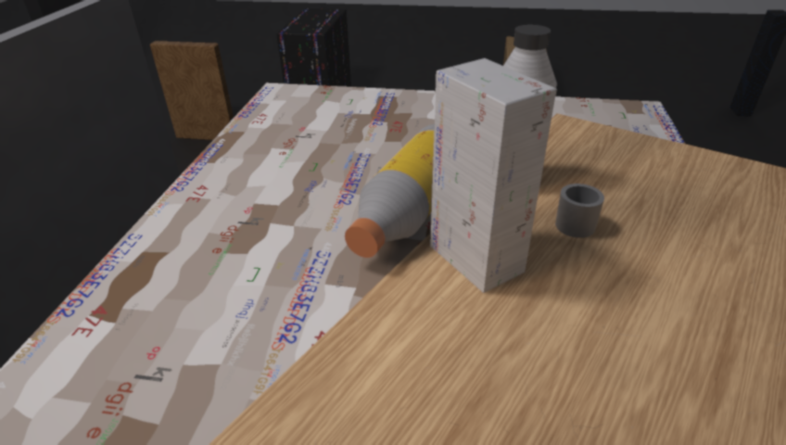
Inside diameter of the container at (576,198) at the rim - 1.1 in
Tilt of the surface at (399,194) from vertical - 51°
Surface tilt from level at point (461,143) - 90°
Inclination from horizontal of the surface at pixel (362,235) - 90°
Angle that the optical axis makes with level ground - 36°
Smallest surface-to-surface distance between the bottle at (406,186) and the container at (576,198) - 3.8 in
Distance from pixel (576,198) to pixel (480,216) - 5.7 in
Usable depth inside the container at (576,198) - 1.3 in
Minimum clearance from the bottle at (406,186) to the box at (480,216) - 0.3 in
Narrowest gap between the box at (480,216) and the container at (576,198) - 2.6 in
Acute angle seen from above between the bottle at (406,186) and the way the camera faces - 27°
